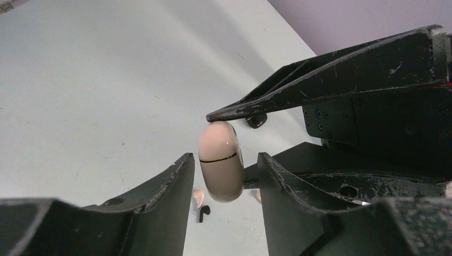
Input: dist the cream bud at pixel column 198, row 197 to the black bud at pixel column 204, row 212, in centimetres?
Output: 2.8 cm.
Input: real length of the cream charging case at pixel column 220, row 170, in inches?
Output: 1.8 in.
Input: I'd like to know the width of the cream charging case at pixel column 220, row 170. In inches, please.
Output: 0.9 in.
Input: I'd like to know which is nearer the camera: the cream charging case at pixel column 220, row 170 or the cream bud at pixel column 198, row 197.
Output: The cream charging case.
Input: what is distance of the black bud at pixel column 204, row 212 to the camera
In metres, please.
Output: 0.404 m.
